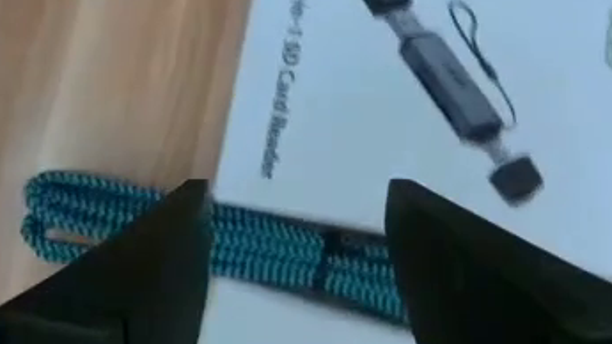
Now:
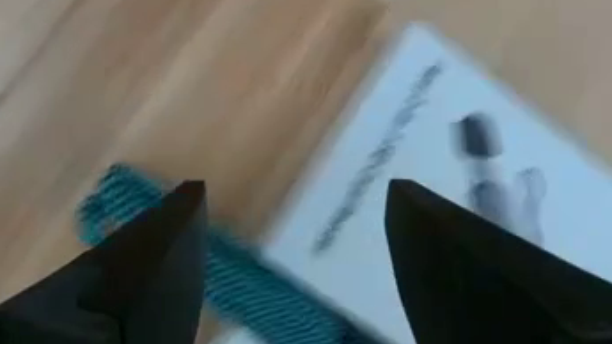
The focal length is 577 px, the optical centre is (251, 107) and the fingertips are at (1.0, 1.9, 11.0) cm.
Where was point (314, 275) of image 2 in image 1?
[276, 198]
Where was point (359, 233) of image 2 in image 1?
[300, 137]
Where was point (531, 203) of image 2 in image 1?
[465, 37]
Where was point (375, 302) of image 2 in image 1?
[345, 199]
